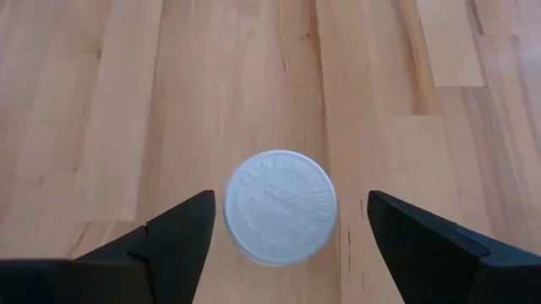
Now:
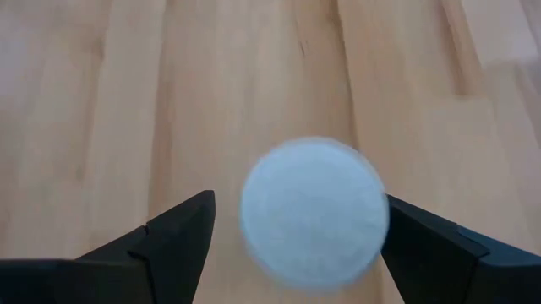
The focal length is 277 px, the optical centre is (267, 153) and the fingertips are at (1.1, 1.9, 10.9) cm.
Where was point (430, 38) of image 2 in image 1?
[396, 60]
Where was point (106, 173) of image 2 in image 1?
[99, 170]
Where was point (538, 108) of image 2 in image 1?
[479, 127]
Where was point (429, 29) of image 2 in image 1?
[395, 53]
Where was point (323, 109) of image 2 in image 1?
[299, 116]
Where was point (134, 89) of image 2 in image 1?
[129, 92]
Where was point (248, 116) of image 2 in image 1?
[232, 119]
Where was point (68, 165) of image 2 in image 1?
[65, 160]
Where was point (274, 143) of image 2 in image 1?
[254, 144]
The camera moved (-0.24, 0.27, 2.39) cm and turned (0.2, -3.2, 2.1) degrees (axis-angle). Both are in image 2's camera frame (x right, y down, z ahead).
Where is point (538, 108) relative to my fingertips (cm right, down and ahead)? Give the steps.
In image 1: (479, 127)
Lens distortion: small
Corrected for the turn = (479, 127) rotated by (-0.2, 3.2, -2.1) degrees = (503, 118)
Shift in x = 503 - 538 = -35 px
Pixels from centre = 503 - 267 = 236 px
Depth = (focal length · move right - pixels from centre · move ahead) / shift = (277 · (-0.24) - 236 · 2.39) / (-35) = (-66.48 - 564.04) / (-35) = -630.52 / (-35) = 18.0 cm
Right of the camera ≈ 17.8 cm
Down from the camera ≈ -3.0 cm
Offset = (right, down, depth) - fingertips = (17.8, -3.0, 18.0) - (1.1, 1.9, 10.9) = (16.7, -4.9, 7.1) cm
Would closing now pinch that exact spot? no
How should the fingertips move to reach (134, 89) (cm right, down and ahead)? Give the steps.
In image 1: (129, 92)
Lens distortion: small, but there's too little parallax to triangulate reliably
Estimated depth ≈ 20.1 cm
Right of the camera = (x - centre x) · depth / focal length = (134 - 267) · 20.1 / 277 = -9.7 cm
Down from the camera = (y - centre y) · depth / focal length = (89 - 153) · 20.1 / 277 = -4.6 cm
Offset = (right, down, depth) - fingertips = (-9.7, -4.6, 20.1) - (1.1, 1.9, 10.9) = (-10.8, -6.5, 9.2) cm
Would closing now pinch that exact spot? no
